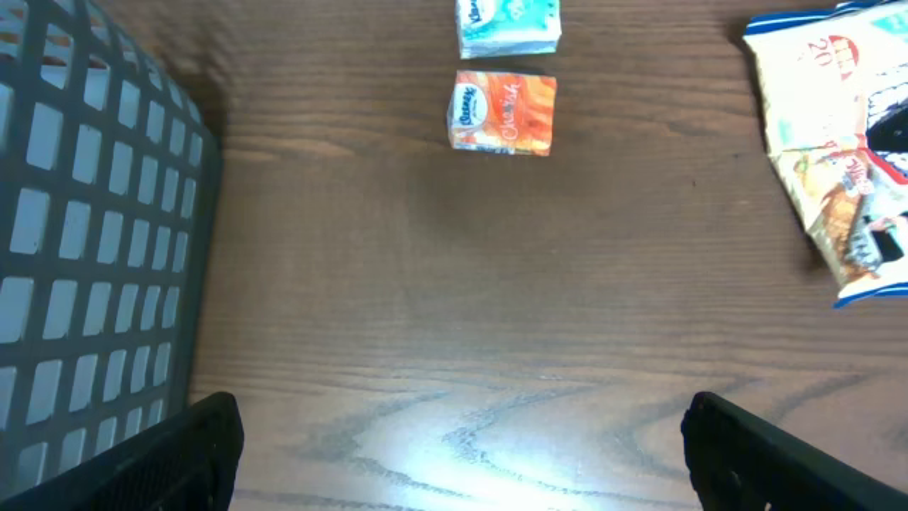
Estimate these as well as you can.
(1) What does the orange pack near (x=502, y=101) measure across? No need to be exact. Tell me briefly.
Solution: About 72 mm.
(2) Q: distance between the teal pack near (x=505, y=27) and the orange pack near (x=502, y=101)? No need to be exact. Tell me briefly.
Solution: Just about 56 mm.
